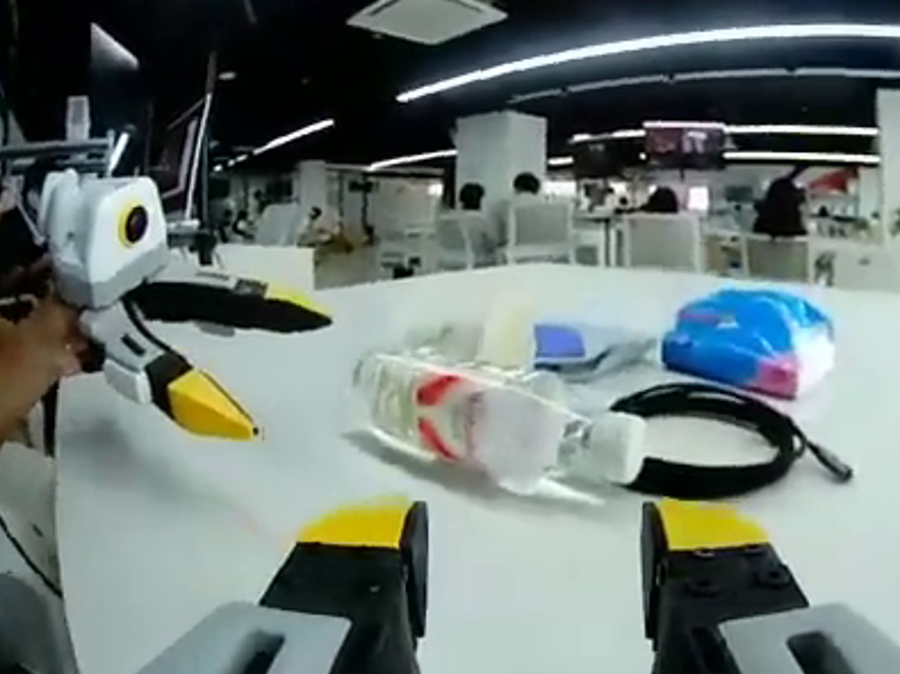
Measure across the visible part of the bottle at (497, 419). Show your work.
Actual size ≈ 5.6 cm
Opposite edges: (487, 475), (507, 370)
Size in the image = √((507 − 487)² + (475 − 370)²) = 107 px
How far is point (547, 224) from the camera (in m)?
3.311
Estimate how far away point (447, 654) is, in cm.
12.3
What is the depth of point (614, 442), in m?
0.213
